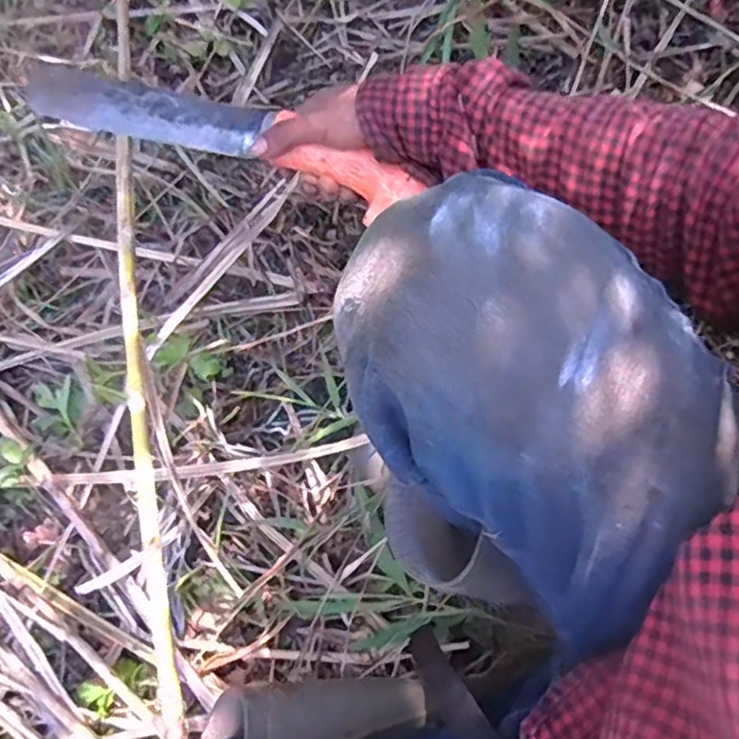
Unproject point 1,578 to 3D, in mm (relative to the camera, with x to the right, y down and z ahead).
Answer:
(-374, 213, 653)

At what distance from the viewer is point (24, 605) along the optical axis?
63.4 cm

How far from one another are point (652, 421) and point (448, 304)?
0.091 meters

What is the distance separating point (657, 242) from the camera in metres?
0.360

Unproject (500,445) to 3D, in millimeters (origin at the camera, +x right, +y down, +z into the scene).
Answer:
(45, 26, 224)

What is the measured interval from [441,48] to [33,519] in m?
0.714

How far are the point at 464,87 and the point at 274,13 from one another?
1.627ft

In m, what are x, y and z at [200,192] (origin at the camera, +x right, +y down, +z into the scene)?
(-0.202, -0.211, 0.767)

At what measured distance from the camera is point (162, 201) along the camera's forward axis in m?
0.776

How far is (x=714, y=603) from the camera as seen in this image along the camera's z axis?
21.3cm

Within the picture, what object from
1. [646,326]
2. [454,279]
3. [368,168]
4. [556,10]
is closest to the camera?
[454,279]

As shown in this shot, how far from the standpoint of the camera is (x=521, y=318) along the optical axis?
0.200 meters

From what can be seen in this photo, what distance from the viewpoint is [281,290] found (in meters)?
0.684

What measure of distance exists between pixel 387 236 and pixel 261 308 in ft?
1.558

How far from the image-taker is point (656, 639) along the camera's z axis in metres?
0.263

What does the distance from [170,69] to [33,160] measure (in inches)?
7.99

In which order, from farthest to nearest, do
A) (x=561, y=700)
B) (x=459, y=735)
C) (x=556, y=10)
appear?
1. (x=556, y=10)
2. (x=459, y=735)
3. (x=561, y=700)

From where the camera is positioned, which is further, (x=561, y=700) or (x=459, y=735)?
(x=459, y=735)

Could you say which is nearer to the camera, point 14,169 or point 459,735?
point 459,735

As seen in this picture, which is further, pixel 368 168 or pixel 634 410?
pixel 368 168

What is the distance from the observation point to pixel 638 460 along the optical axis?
0.773ft

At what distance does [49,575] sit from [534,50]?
0.791m

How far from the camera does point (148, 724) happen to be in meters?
0.604
